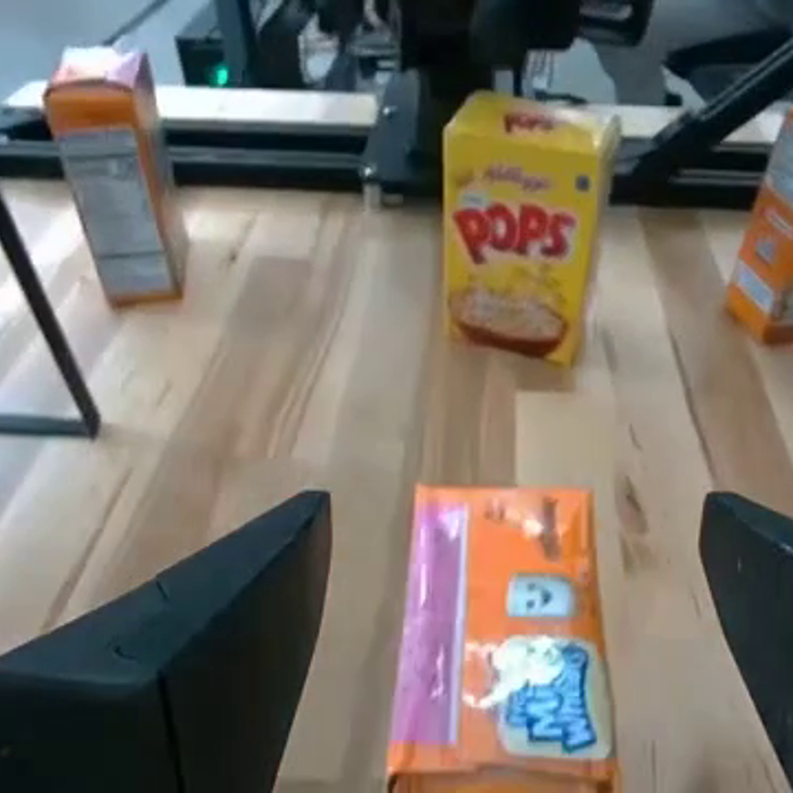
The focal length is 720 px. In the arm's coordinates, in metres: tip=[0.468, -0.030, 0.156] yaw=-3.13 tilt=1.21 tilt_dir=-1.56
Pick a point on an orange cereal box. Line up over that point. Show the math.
Orange cereal box: pixel (503, 703)
Going straight down, the gripper lands at: (511, 663)
Error right in the image ≈ -0.002 m
Error up in the image ≈ -0.007 m
Image right, in the arm's axes = (cos(yaw), sin(yaw)) = (cos(-3.13), sin(-3.13)) = (-1.000, -0.012)
Image up, in the arm's axes = (-sin(yaw), cos(yaw)) = (0.012, -1.000)
Move = error right × image right + error up × image up = -0.002 × (-1.000, -0.012) + (-0.007) × (0.012, -1.000) = (0.002, 0.007) m
New position = tip + move = (0.468, -0.030) + (0.002, 0.007) = (0.470, -0.023) m
Length of the move = √(0.002² + 0.007²) = 0.007 m
Lined up before moving (within 0.02 m)? 0.007 < 0.02, so yes
